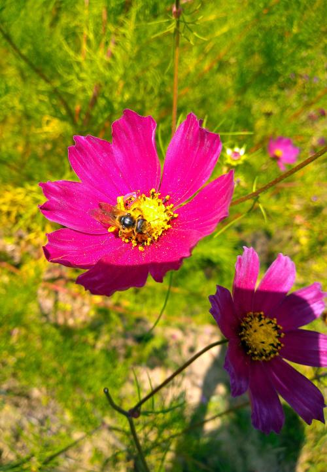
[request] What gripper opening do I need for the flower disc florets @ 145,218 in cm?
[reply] 2.0
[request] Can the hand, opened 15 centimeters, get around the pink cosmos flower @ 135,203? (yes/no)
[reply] yes
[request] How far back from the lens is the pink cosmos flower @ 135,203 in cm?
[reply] 15.5
